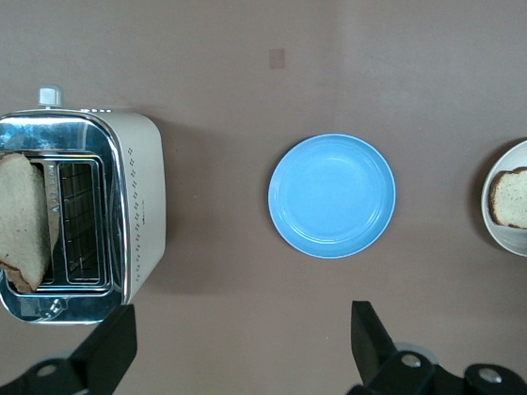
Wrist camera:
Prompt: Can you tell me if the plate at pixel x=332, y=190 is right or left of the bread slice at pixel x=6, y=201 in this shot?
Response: right

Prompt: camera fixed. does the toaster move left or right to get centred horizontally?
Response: right

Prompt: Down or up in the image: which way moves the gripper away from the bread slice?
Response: down

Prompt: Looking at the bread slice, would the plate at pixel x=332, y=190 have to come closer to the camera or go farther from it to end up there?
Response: closer

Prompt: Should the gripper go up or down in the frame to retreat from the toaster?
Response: down

